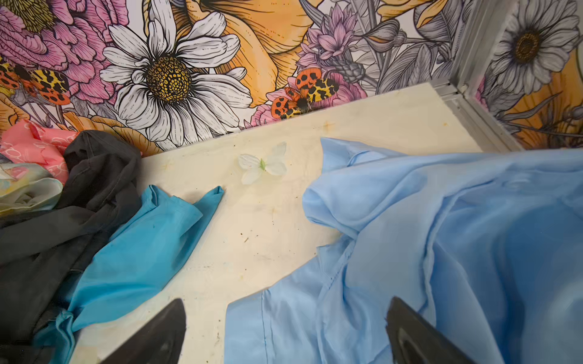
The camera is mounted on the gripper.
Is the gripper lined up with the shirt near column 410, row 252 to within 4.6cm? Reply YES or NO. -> NO
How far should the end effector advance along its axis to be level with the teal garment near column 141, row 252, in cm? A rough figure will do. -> 18cm
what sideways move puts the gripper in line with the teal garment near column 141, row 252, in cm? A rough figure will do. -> Left by 22cm
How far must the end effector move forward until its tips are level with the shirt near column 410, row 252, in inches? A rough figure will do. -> 2in
